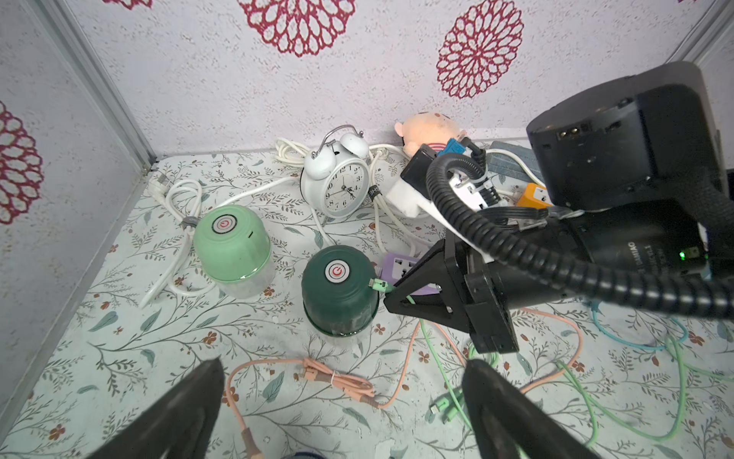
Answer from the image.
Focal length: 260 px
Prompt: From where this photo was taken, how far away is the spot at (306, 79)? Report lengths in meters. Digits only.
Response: 0.503

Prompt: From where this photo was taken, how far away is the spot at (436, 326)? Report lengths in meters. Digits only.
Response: 0.342

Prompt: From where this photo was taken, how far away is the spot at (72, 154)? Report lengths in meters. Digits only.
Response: 0.434

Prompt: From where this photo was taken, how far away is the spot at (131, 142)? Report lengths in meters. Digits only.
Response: 0.528

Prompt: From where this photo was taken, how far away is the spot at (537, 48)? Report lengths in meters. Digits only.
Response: 0.518

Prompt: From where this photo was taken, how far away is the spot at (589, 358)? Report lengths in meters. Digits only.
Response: 0.321

